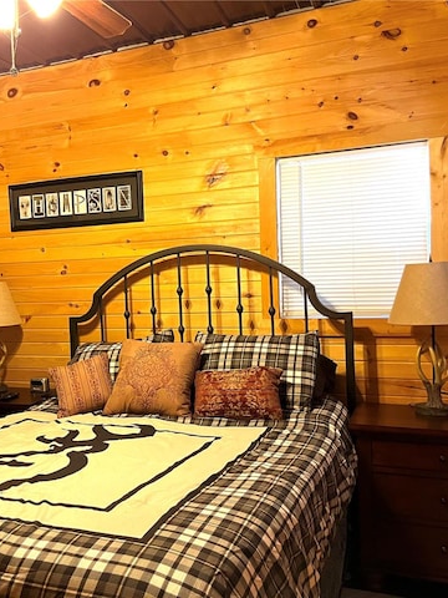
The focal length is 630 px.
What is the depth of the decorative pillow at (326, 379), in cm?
289.5
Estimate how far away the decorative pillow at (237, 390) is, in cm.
262.1
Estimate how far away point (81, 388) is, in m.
2.910
